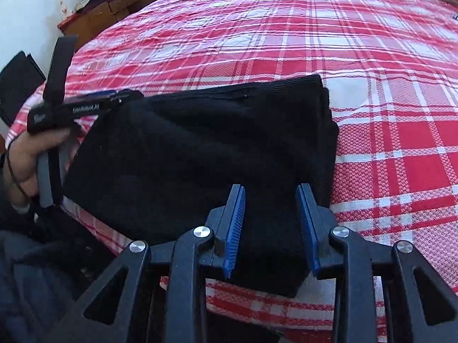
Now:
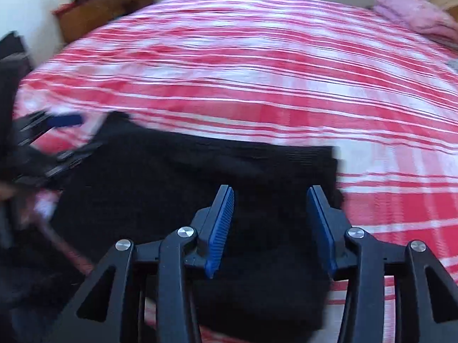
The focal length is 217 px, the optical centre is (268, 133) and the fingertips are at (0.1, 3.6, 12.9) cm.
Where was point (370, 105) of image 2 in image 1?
[368, 50]
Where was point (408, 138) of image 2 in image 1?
[407, 74]
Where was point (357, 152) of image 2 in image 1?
[351, 88]
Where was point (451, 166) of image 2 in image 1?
[456, 97]
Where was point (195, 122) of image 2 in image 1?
[197, 84]
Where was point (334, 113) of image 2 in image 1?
[330, 59]
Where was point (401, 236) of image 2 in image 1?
[402, 162]
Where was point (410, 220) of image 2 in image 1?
[412, 147]
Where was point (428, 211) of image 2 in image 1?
[433, 138]
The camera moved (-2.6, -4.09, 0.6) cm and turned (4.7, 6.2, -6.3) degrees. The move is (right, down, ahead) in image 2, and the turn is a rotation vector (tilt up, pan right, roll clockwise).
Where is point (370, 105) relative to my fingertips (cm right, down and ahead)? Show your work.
Match in image 1: (368, 50)
Lens distortion: too large to triangulate
Estimated depth ≈ 29.7 cm
Right of the camera ≈ 15.2 cm
Down from the camera ≈ -4.2 cm
From the fingertips = (right, down, depth) − fingertips = (15.2, -4.2, 29.7) − (0.1, 3.6, 12.9) = (15.1, -7.8, 16.8) cm
Would the fingertips close on that exact spot? no
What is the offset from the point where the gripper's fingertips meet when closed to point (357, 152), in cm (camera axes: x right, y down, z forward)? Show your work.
Match in image 1: (351, 88)
Lens distortion: too large to triangulate
Estimated depth ≈ 21.0 cm
Right of the camera ≈ 9.2 cm
Down from the camera ≈ 2.0 cm
From the fingertips = (right, down, depth) − fingertips = (9.2, 2.0, 21.0) − (0.1, 3.6, 12.9) = (9.1, -1.6, 8.1) cm
Would the fingertips close on that exact spot? no
